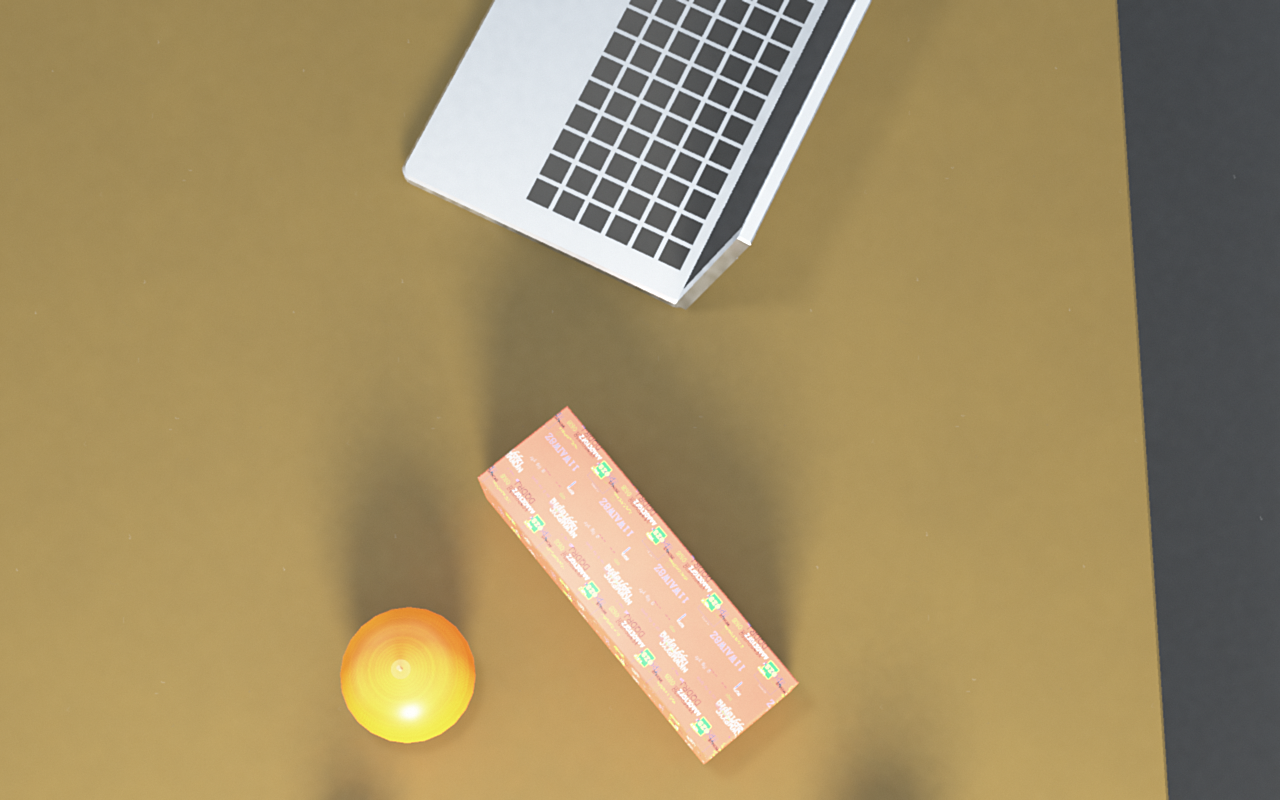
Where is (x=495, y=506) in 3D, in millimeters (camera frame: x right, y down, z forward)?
(-90, 66, 1191)

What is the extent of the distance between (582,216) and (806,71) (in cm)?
18.2

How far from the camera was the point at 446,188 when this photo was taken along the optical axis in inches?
49.10

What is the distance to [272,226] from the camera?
1254 mm

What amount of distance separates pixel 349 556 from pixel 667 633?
219 millimetres

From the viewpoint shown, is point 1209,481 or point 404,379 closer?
point 404,379

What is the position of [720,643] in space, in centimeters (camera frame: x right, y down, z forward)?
(4.7, 14.2, 111.9)

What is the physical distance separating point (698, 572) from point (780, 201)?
0.892 feet

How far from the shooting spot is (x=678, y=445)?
48.06 inches

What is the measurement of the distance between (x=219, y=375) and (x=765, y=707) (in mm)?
412

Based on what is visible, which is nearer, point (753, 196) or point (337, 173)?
point (753, 196)

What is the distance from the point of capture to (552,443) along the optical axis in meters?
1.146

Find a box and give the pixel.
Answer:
[636,584]

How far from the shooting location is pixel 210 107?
1.273m

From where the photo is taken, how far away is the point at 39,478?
1.216 meters

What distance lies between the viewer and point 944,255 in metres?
1.249

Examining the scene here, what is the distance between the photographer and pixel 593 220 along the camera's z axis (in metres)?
1.241

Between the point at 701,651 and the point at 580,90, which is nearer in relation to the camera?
the point at 701,651
